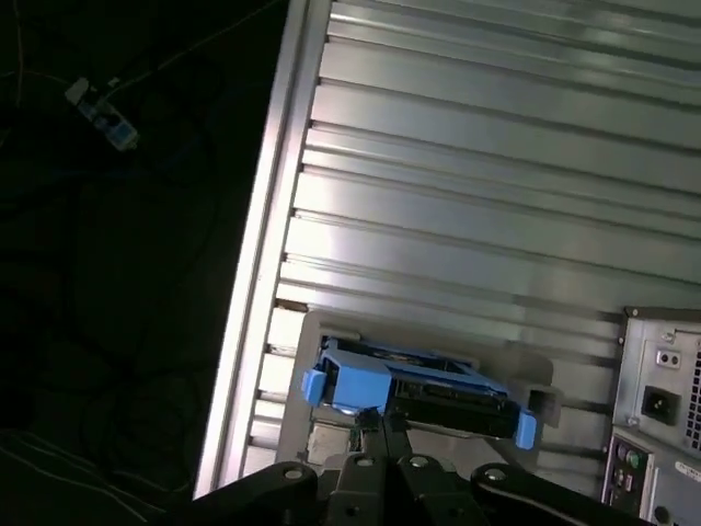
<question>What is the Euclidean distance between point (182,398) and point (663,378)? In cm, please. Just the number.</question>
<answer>112.7</answer>
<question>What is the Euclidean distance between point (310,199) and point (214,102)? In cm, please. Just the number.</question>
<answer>99.3</answer>
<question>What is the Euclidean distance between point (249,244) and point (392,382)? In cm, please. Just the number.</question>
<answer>20.5</answer>
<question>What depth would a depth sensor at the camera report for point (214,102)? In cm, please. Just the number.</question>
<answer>121.1</answer>
